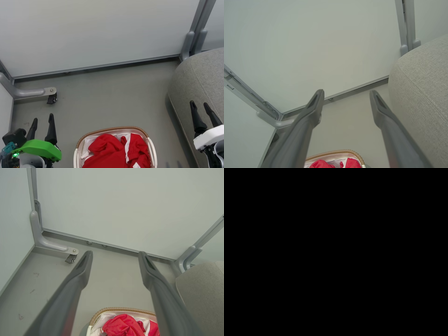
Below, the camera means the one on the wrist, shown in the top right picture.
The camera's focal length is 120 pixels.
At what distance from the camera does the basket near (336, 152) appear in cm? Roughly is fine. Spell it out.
forty-one centimetres
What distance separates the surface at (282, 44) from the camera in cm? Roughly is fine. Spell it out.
fifty-nine centimetres
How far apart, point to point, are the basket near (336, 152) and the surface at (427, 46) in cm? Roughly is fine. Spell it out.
forty-six centimetres
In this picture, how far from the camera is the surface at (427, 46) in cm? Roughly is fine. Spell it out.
thirty-one centimetres
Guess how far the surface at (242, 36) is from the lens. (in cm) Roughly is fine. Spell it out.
fifty-six centimetres
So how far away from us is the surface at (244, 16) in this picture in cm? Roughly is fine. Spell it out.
fifty-one centimetres
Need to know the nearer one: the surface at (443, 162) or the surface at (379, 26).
the surface at (443, 162)
